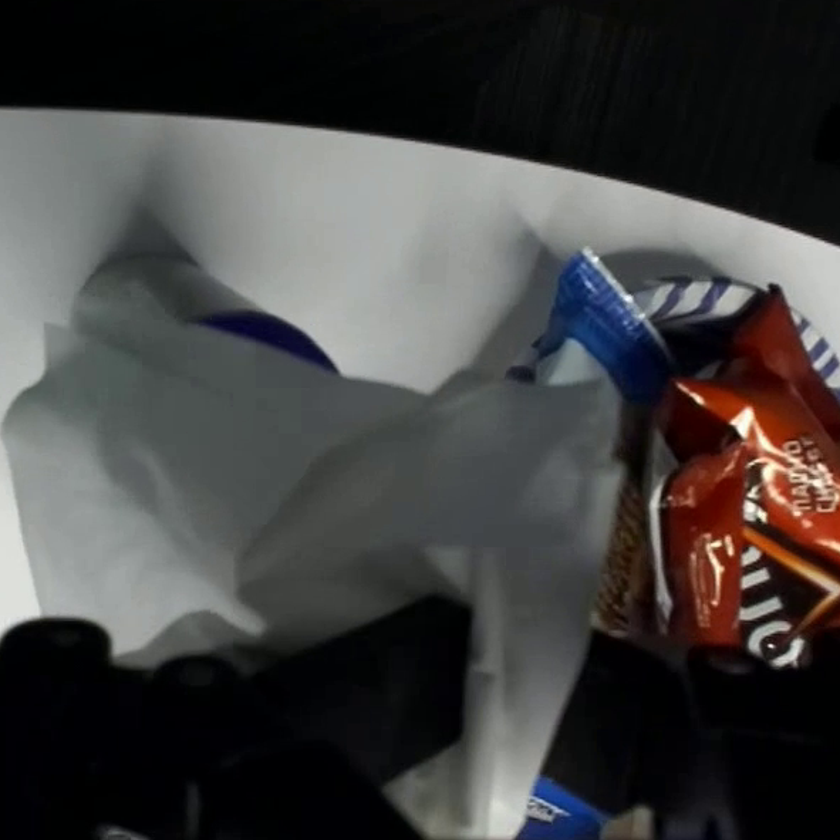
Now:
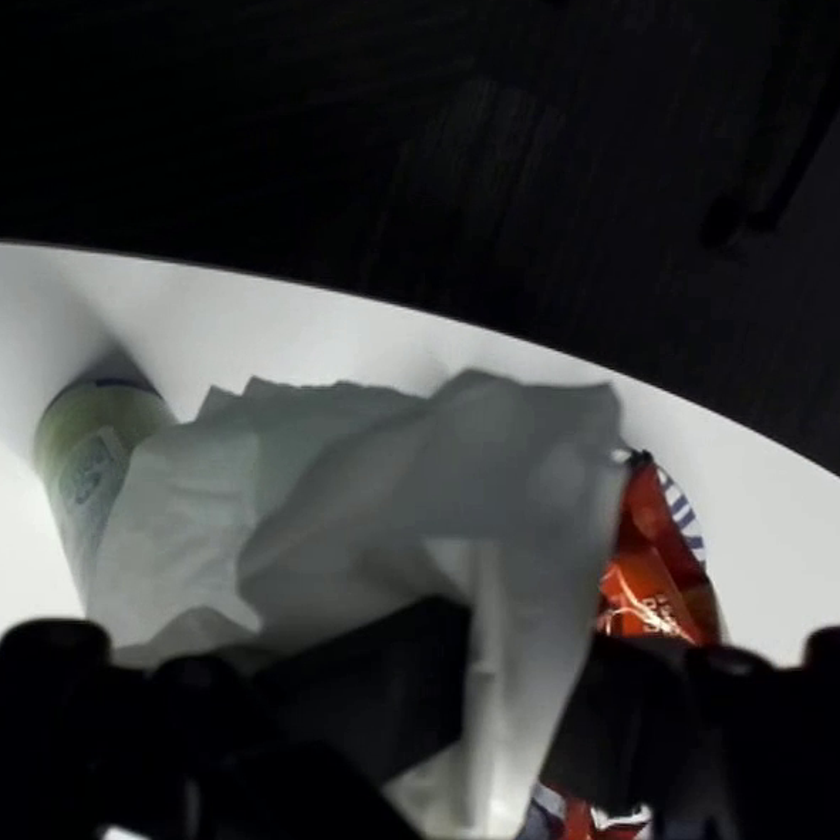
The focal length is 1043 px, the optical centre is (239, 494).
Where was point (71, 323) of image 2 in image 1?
[99, 192]
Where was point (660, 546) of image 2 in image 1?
[800, 388]
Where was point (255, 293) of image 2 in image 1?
[301, 144]
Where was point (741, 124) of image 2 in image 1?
out of view
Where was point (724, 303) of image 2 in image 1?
out of view
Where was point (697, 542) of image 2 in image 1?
out of view
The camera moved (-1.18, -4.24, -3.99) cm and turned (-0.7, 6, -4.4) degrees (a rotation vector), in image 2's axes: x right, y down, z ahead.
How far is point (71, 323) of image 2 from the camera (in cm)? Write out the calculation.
Same point in image 1: (99, 192)
Lens distortion: small
Corrected for the turn = (99, 192) rotated by (0.7, -6, 4.4) degrees = (10, 158)
Disparity in y = 158 - 323 = -165 px
Pixels from centre = 158 - 494 = -336 px
Depth = (focal length * move down - pixels from centre * move ahead) / disparity = (1043 * (-4.24) - (-336) * (-3.99)) / (-165) = (-4422.32 - 1340.64) / (-165) = -5762.96 / (-165) = 34.9 cm
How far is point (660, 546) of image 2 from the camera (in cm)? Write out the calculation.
Same point in image 1: (800, 388)
Lens distortion: small
Corrected for the turn = (800, 388) rotated by (0.7, -6, 4.4) degrees = (673, 418)
Disparity in y = 418 - 546 = -128 px
Pixels from centre = 418 - 494 = -76 px
Depth = (focal length * move down - pixels from centre * move ahead) / disparity = (1043 * (-4.24) - (-76) * (-3.99)) / (-128) = (-4422.32 - 303.24) / (-128) = -4725.56 / (-128) = 36.9 cm
